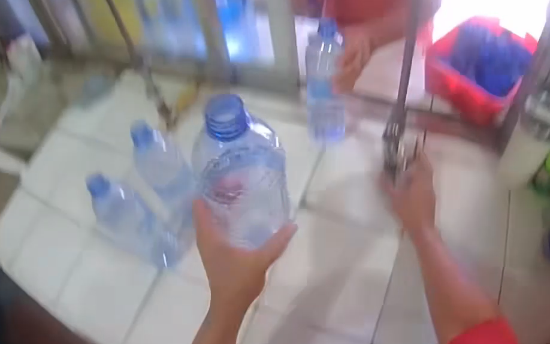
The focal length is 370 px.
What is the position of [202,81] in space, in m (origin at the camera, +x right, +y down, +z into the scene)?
(-0.188, -0.230, 0.915)

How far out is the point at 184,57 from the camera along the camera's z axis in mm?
906

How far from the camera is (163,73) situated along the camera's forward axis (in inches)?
38.21

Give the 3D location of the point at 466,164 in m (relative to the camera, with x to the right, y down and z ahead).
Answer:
(0.380, -0.013, 0.662)

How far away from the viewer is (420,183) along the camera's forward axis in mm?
616

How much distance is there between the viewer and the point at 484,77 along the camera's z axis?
68.6cm

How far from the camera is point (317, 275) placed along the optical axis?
1.924 feet

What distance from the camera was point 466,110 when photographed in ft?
2.296

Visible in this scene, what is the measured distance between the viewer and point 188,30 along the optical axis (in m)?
0.865

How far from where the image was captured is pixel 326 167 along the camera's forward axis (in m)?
0.736

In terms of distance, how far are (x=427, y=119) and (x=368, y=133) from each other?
14.2 cm

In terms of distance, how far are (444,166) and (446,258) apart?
0.219m

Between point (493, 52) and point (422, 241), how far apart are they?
1.597 feet

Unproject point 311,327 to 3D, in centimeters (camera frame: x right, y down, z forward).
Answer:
(5.4, 24.7, 54.5)

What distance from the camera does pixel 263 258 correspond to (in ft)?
1.205
